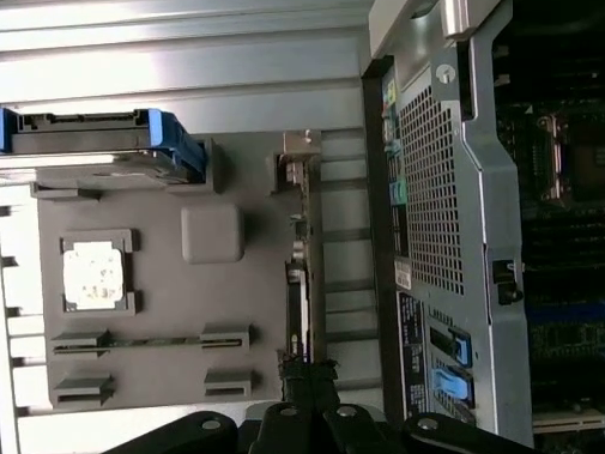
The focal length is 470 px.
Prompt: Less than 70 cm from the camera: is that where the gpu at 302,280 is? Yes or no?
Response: yes

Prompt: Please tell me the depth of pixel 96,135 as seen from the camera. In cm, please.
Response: 20.9 cm

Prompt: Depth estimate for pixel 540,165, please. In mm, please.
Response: 361 mm

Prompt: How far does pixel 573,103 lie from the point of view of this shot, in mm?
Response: 362 mm

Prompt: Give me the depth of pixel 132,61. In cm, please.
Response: 36.2 cm

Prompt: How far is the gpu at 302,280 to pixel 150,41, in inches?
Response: 8.9 in

